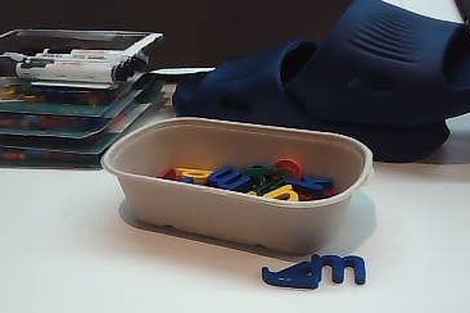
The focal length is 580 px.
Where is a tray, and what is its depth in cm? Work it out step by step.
Location: (234, 204)
Opposite edges: (107, 170), (351, 198)
Size in the image = sqrt((351 - 107)**2 + (198 - 170)**2) = 246 px
True size ~ 16.5 cm
Depth = focal length * true size / size in the image = 580 * 16.5 / 246 = 38.9 cm
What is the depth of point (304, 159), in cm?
44.9
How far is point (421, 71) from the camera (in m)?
0.457
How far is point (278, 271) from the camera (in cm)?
37.5
